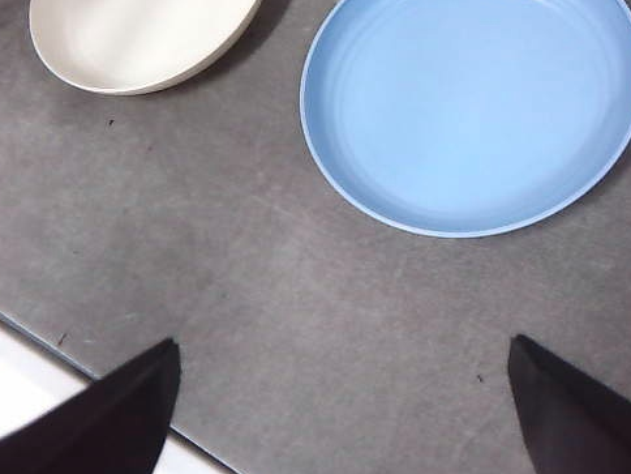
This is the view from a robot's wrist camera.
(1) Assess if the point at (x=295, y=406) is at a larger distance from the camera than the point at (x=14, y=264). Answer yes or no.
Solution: no
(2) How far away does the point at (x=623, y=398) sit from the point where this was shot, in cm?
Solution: 9.3 cm
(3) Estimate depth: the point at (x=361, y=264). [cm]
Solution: 35.3 cm
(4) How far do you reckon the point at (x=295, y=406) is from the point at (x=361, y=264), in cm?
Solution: 9.0 cm
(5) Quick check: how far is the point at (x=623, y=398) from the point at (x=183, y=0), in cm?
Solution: 43.5 cm
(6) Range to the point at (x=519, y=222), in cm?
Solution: 31.2 cm
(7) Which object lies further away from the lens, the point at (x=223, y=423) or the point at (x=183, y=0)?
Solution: the point at (x=183, y=0)
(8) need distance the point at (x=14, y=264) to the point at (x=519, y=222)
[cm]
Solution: 34.1 cm
